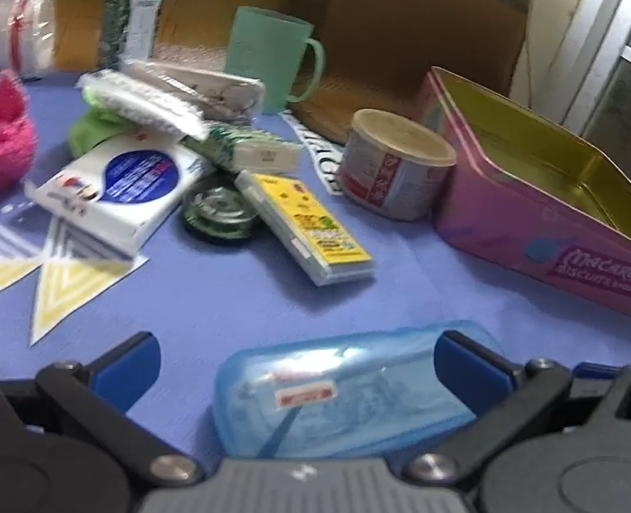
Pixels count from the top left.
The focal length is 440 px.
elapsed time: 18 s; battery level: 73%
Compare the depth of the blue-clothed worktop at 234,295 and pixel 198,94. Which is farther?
pixel 198,94
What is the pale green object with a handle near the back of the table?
A mug
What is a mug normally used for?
It is used for drinking beverages such as tea or coffee.
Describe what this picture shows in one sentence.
A gripper with blue pads reaches over a table with a blue cloth, where a translucent blue case lies in front of assorted small boxes, a mug, a can and an open pink tin.
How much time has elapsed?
18 seconds
